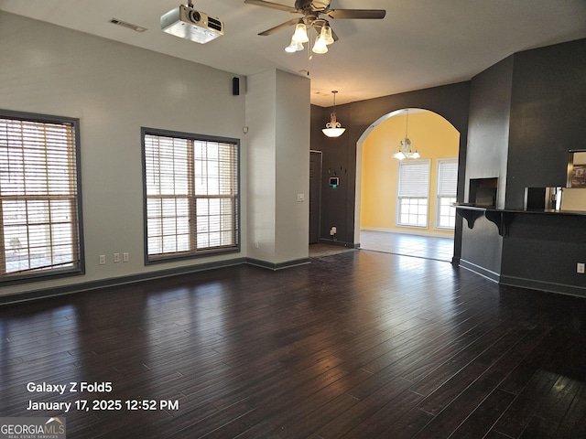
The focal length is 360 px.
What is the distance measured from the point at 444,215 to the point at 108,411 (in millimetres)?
9547

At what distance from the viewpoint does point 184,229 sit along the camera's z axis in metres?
5.55

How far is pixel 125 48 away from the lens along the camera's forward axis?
469cm

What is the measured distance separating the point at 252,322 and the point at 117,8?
11.5 feet

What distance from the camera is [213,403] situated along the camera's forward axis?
2.22 metres

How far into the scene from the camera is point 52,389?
92.9 inches

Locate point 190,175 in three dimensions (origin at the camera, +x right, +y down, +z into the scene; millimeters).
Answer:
(-1579, -687, 5570)

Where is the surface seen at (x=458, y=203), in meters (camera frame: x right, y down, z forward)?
(2.67, -0.26, 5.82)

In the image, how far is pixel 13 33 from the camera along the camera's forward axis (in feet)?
12.7

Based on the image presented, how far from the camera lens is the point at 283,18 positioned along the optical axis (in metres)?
3.90

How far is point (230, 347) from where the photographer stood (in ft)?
9.86

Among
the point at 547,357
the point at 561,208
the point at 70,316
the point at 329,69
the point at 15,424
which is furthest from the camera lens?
the point at 329,69

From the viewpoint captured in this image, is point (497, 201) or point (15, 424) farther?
point (497, 201)

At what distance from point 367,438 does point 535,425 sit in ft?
3.25

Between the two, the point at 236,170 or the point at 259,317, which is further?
the point at 236,170

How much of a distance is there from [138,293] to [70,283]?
828mm

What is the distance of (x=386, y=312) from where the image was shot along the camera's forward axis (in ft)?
12.8

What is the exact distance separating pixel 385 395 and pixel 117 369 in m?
1.90

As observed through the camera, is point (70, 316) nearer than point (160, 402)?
No

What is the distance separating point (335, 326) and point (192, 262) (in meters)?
2.96

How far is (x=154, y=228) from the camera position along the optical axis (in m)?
5.18

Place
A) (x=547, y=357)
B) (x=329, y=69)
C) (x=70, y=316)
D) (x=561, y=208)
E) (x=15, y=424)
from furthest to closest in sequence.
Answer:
(x=329, y=69)
(x=561, y=208)
(x=70, y=316)
(x=547, y=357)
(x=15, y=424)

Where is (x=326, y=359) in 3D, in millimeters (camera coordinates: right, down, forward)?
(260, 1095, 2807)
